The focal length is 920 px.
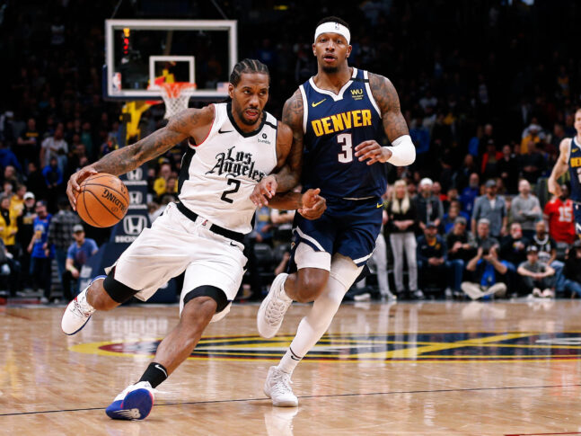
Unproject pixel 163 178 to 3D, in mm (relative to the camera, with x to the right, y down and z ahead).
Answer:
(-2241, -699, 16327)

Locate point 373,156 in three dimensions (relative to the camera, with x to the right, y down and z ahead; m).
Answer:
(0.48, -0.35, 5.38)

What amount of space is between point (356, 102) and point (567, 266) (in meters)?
10.8

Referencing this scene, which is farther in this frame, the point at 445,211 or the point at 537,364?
the point at 445,211

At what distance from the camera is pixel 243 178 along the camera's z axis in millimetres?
5629

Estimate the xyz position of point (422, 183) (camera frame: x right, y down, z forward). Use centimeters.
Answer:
(233, -60, 1637)

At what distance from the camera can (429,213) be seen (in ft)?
53.5

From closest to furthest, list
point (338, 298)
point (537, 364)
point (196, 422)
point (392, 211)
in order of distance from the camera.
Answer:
point (196, 422)
point (338, 298)
point (537, 364)
point (392, 211)

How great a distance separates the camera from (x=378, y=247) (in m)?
15.1

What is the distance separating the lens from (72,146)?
1827 centimetres

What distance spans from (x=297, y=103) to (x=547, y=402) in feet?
7.90

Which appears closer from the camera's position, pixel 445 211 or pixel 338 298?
pixel 338 298

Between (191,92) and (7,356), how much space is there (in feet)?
23.7

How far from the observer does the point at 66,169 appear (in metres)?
17.7

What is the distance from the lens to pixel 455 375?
264 inches

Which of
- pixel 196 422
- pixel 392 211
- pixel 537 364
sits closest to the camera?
pixel 196 422

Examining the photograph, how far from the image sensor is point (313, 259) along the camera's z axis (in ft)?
18.8

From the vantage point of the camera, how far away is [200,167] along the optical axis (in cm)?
565

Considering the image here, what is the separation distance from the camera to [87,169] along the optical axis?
5.40 metres

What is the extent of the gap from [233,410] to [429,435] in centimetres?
123

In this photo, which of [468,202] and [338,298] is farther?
[468,202]

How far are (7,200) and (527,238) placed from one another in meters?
9.08

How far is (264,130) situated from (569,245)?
11684 millimetres
